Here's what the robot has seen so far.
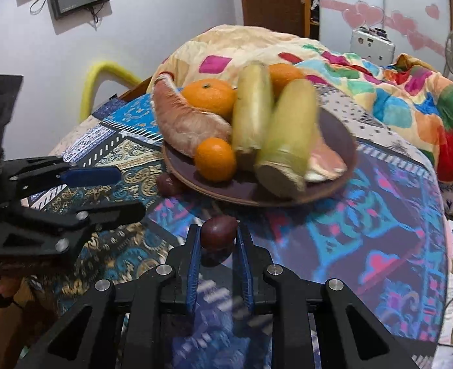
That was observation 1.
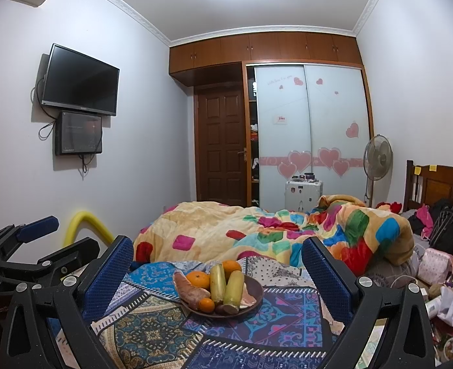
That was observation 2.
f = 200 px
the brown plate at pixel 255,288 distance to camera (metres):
0.440
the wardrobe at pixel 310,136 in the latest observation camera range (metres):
2.112
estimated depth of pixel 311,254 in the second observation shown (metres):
0.106
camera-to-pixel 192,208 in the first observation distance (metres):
0.158
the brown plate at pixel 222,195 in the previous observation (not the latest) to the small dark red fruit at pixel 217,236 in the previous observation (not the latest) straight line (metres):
0.031
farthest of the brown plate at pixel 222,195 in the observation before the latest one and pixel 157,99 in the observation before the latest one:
pixel 157,99 in the observation before the latest one
